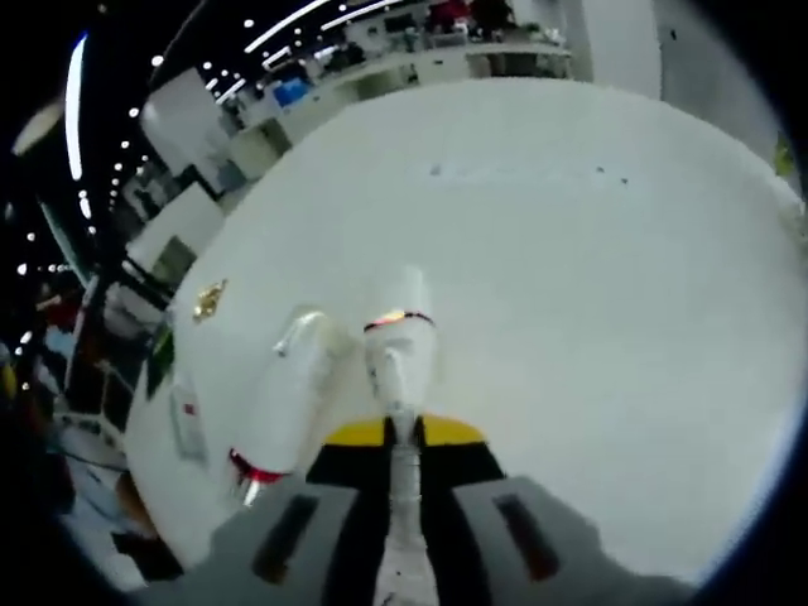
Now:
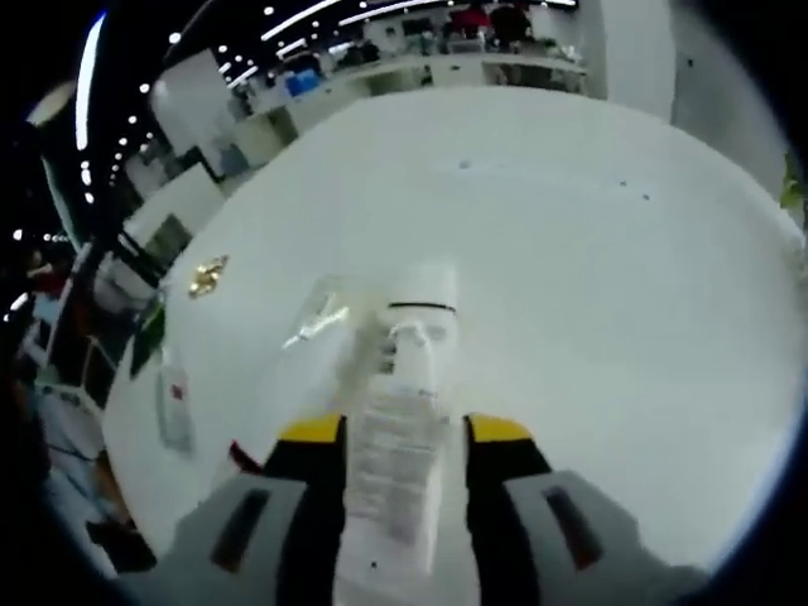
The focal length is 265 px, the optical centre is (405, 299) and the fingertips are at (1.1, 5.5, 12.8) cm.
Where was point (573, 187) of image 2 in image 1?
[550, 181]
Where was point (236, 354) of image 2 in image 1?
[238, 371]
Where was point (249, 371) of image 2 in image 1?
[249, 386]
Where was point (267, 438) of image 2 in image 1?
[267, 445]
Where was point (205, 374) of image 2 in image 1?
[213, 391]
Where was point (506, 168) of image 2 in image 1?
[482, 168]
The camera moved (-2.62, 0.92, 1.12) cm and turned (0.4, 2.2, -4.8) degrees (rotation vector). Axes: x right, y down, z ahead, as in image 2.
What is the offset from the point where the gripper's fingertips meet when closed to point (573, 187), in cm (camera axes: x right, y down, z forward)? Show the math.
Match in image 1: (550, 181)
Lens distortion: too large to triangulate
Estimated depth ≈ 22.3 cm
Right of the camera ≈ 18.0 cm
Down from the camera ≈ -12.0 cm
Offset = (right, down, depth) − fingertips = (18.0, -12.0, 22.3) − (1.1, 5.5, 12.8) = (16.9, -17.5, 9.5) cm
Would closing now pinch that exact spot? no
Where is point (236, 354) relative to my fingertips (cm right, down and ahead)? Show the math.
Match in image 1: (238, 371)
Lens distortion: too large to triangulate
Estimated depth ≈ 19.7 cm
Right of the camera ≈ -15.0 cm
Down from the camera ≈ 4.9 cm
Offset = (right, down, depth) − fingertips = (-15.0, 4.9, 19.7) − (1.1, 5.5, 12.8) = (-16.1, -0.6, 6.9) cm
Would closing now pinch that exact spot? no
